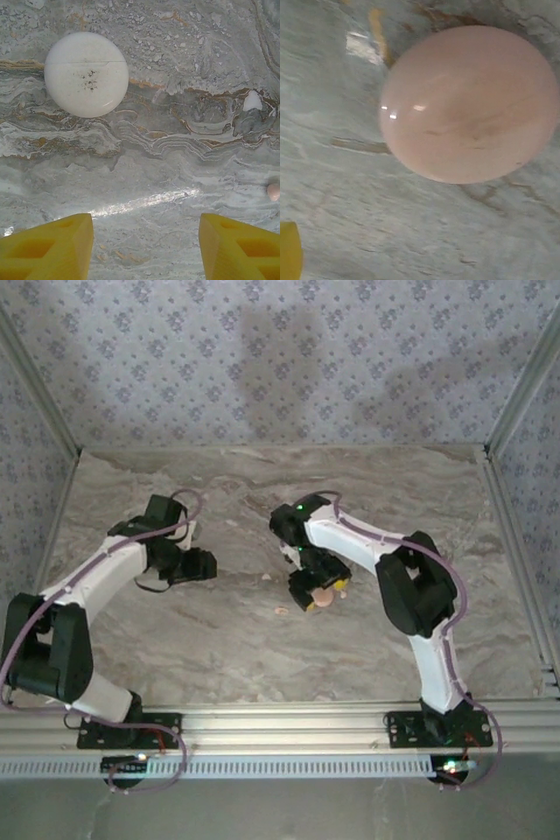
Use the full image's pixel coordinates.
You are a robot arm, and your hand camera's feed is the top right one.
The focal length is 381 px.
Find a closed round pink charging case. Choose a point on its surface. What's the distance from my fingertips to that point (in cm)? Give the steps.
Where the fingertips would meet: pixel (439, 237), depth ≈ 9.3 cm
Closed round pink charging case: pixel (469, 104), depth ≈ 9.3 cm
Forward = object depth - fingertip depth = 9.3 - 9.3 = 0.0 cm
Right of the fingertips ≈ 0.8 cm
Down from the fingertips ≈ -3.3 cm
Distance = √(forward² + right² + down²) = √(0.0² + 0.8² + (-3.3)²) = 3.4 cm
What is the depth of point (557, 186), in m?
0.149
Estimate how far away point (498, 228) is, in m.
0.165
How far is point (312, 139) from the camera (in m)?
0.124
